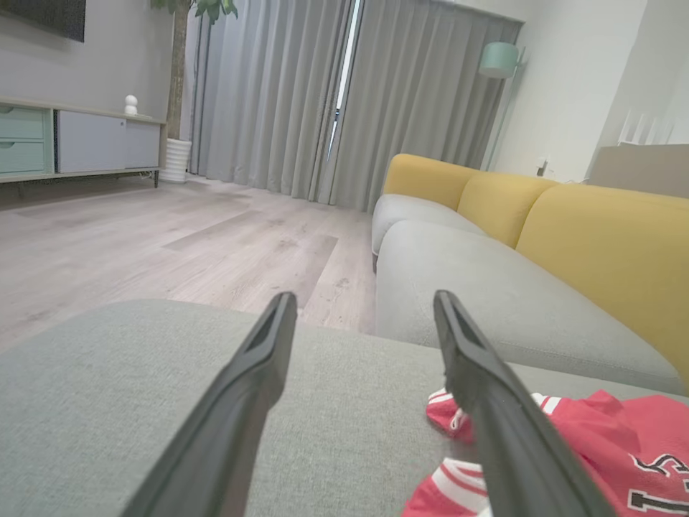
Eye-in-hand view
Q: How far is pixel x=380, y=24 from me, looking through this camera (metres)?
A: 3.21
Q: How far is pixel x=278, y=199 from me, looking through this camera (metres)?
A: 3.32
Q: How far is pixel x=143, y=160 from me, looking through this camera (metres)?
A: 2.44
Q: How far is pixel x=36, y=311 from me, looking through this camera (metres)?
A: 0.96
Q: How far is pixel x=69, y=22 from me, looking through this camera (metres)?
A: 1.96
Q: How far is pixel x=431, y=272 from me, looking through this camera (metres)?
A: 0.85
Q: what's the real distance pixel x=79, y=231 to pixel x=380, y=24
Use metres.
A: 2.98
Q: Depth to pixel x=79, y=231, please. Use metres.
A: 1.56
